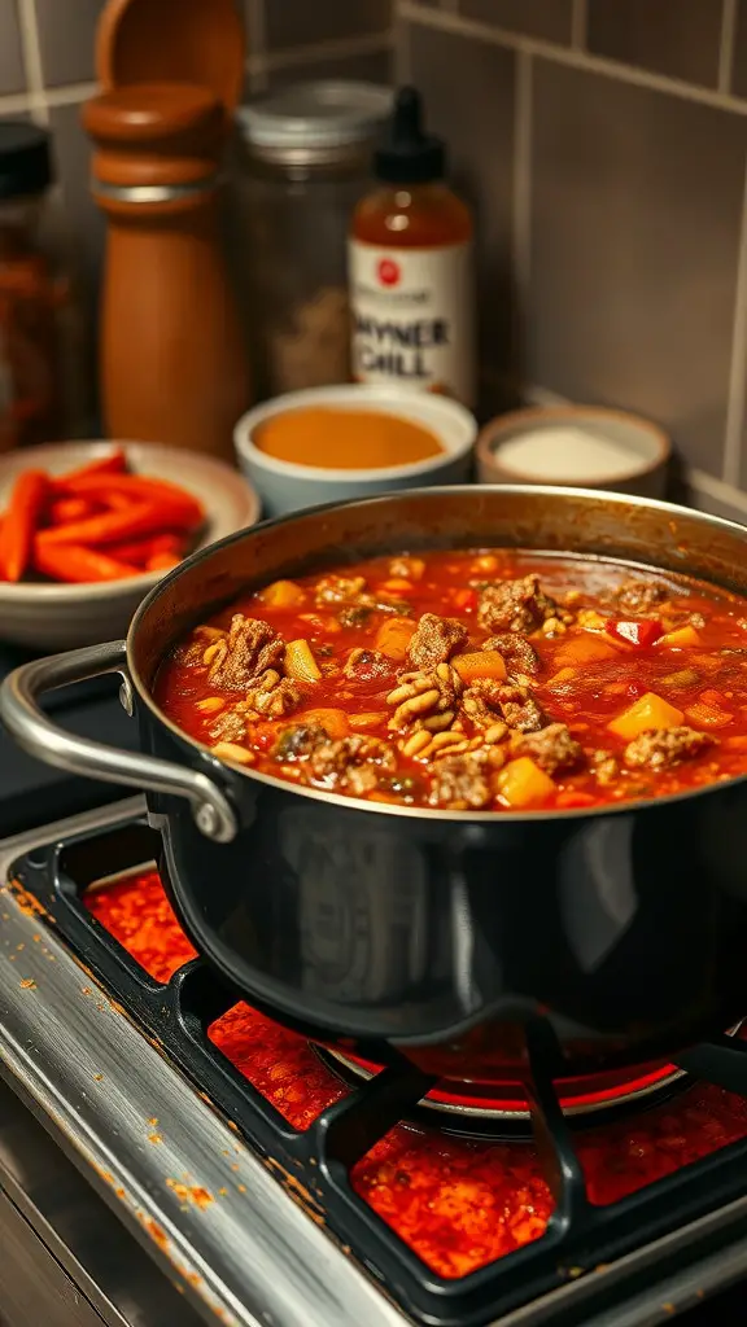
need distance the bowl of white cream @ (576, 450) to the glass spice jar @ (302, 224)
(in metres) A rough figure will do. 0.2
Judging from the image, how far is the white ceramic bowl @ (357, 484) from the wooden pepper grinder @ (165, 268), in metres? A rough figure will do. 0.2
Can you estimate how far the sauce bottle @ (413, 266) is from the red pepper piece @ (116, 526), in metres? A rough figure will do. 0.2
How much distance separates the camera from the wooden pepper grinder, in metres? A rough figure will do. 1.3
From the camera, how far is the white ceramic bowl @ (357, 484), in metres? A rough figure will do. 1.2
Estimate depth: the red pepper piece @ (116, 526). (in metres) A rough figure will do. 1.2
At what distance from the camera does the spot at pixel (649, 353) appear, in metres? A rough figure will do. 1.3
